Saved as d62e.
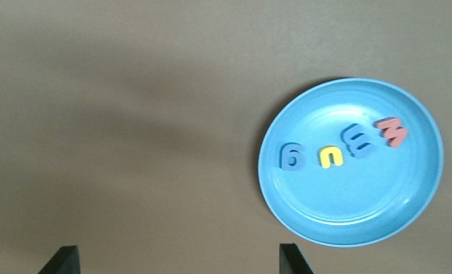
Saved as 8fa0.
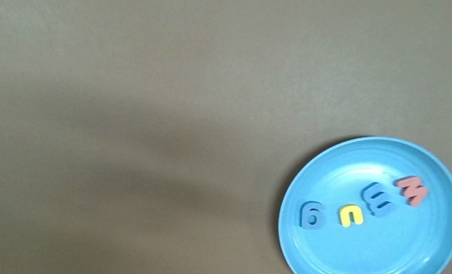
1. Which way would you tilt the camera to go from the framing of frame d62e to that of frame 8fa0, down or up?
up
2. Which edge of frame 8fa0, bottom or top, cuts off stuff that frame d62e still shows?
bottom
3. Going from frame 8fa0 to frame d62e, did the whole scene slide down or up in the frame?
up
